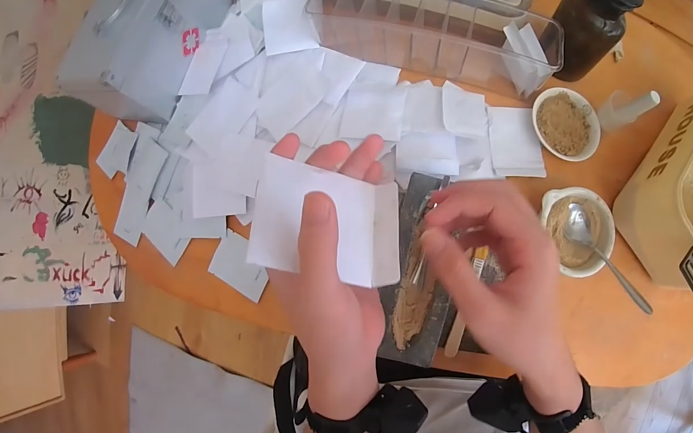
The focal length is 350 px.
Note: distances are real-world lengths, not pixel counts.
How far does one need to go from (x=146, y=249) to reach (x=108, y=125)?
0.744 ft

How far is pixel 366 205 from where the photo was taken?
0.215m

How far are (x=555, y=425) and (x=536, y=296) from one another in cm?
12.9

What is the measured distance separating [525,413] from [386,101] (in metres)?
0.338

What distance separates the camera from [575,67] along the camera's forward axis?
1.136 feet

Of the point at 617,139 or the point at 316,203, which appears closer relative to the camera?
the point at 316,203

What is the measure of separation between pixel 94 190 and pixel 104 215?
53mm

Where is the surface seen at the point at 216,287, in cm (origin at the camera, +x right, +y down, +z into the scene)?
(-16.1, 8.5, 40.4)

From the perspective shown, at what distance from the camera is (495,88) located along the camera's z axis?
1.263 ft

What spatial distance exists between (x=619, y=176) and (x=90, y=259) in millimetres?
1394

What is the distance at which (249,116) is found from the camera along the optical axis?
401mm

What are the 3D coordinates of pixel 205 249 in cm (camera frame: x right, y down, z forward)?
(-17.5, 3.9, 40.8)

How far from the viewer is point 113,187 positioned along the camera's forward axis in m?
0.450

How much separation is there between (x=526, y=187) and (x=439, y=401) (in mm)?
269

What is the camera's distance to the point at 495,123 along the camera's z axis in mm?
375

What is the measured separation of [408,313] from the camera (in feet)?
0.976

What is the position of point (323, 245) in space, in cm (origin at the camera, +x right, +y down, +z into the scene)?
(-1.1, 1.3, 15.8)

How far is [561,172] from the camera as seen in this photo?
13.96 inches

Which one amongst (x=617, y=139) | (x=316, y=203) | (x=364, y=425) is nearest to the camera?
(x=316, y=203)

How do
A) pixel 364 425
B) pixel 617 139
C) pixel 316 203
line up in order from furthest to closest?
pixel 617 139 → pixel 364 425 → pixel 316 203

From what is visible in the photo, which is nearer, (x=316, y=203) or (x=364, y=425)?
(x=316, y=203)

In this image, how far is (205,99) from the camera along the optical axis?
0.412 meters
